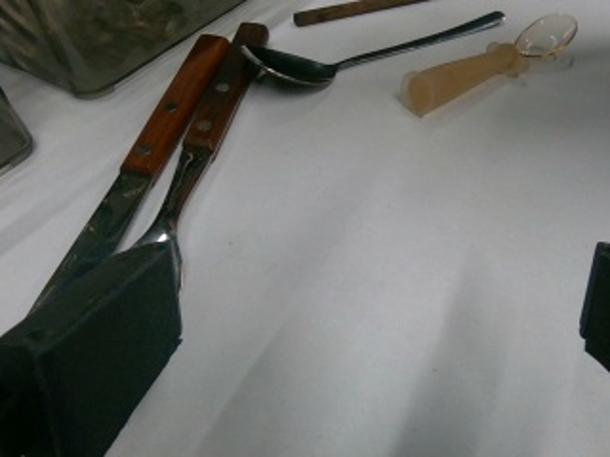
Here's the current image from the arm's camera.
sensor-to-metal spoon at (x=368, y=56) distance = 8.9 inches
point (x=334, y=290) depth value = 5.6 inches
the pale plastic spoon at (x=483, y=63) distance from viewpoint = 8.0 inches
